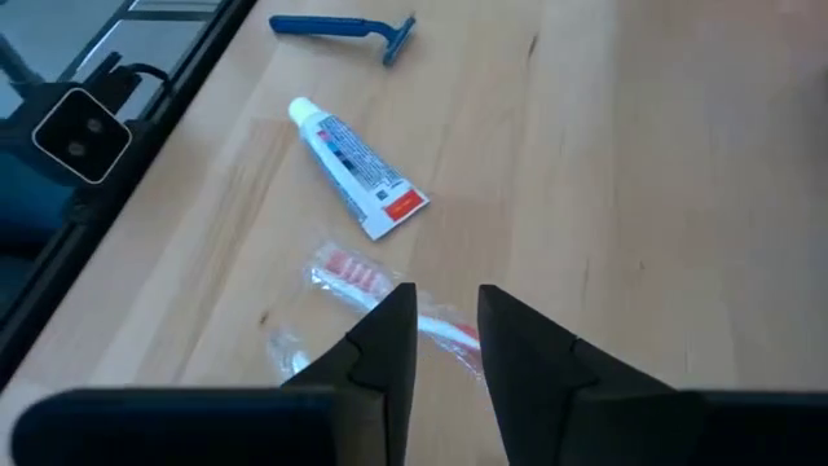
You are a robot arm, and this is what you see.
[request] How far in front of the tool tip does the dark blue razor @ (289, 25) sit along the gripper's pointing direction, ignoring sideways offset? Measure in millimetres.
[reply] 248 mm.
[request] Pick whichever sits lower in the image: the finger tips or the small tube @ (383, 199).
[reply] The finger tips.
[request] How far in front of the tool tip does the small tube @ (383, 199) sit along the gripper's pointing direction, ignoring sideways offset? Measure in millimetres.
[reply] 118 mm.
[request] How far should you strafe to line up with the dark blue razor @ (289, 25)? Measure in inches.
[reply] Left by 4.0 in.
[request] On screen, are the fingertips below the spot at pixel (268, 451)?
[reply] No.
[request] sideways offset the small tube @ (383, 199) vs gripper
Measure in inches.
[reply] Left by 1.0 in.
